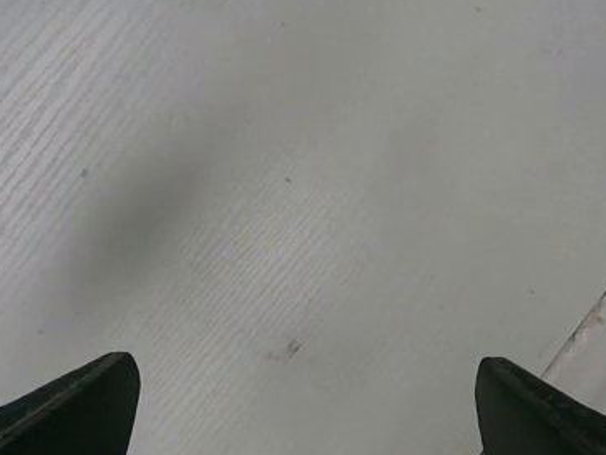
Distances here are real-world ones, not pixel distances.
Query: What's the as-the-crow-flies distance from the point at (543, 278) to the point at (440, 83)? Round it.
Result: About 13 cm, straight-line.
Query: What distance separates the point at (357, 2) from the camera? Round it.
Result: I'd estimate 32 cm.
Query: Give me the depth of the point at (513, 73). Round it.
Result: Close to 35 cm.
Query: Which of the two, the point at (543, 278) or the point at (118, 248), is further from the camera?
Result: The point at (543, 278) is the more distant one.
